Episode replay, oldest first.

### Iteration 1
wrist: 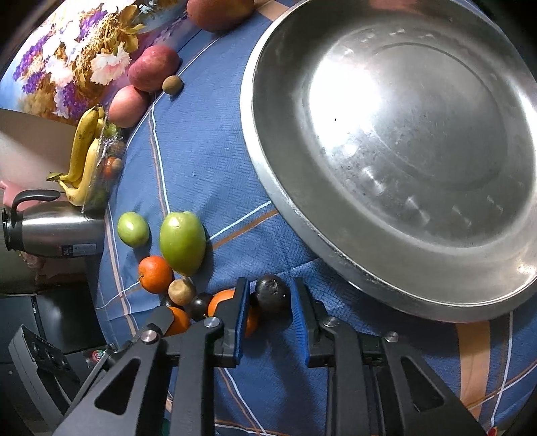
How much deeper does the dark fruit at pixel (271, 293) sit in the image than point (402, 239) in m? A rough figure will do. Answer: It's 0.03 m farther away.
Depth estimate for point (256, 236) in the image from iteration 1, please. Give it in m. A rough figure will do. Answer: That's 0.14 m.
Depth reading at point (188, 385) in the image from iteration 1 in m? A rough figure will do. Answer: 0.05 m from the camera.

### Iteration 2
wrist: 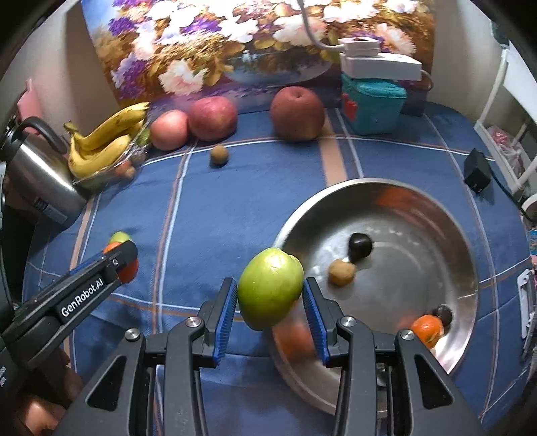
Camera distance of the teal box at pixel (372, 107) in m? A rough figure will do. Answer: Somewhere near 0.21 m.

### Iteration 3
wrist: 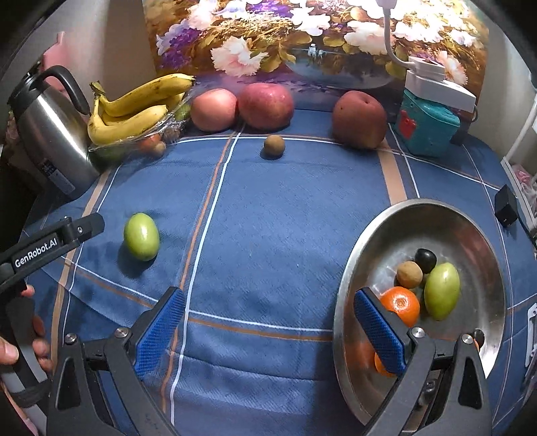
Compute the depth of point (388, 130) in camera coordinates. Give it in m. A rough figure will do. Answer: Somewhere near 0.26 m.
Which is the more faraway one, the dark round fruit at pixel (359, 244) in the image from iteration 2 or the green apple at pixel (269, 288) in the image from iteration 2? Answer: It would be the dark round fruit.
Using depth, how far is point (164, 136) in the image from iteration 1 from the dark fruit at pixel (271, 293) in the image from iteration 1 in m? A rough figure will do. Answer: It comes to 0.21 m.
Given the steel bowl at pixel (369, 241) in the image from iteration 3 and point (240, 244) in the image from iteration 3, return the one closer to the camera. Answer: The steel bowl at pixel (369, 241) in the image from iteration 3, it seems.
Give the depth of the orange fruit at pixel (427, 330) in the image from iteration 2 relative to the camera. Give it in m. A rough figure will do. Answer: 0.12 m.
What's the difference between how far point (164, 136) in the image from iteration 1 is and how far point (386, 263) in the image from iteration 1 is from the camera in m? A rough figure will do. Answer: Point (164, 136) in the image from iteration 1 is 0.12 m farther back.
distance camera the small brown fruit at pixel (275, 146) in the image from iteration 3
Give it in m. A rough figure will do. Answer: The camera is 0.22 m from the small brown fruit at pixel (275, 146) in the image from iteration 3.
